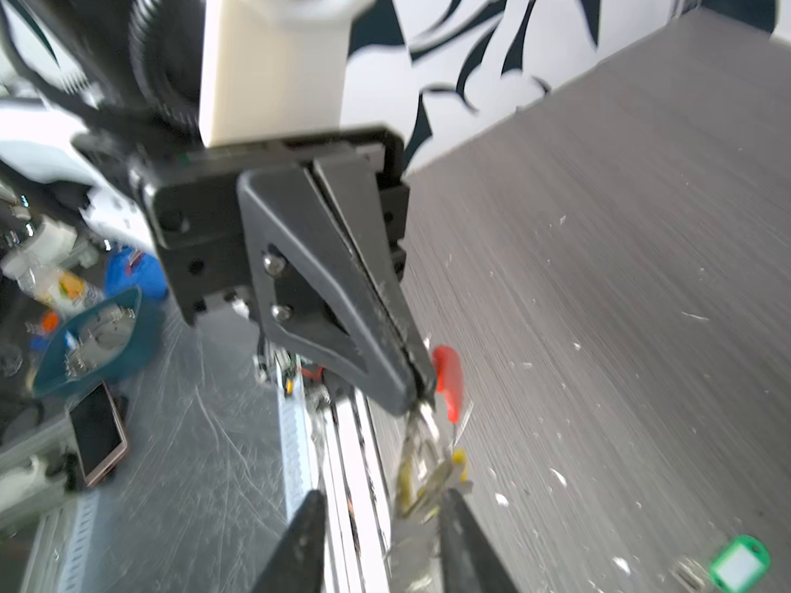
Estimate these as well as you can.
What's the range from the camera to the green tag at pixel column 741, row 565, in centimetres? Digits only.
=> 28.5
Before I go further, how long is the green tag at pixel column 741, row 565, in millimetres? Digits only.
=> 48
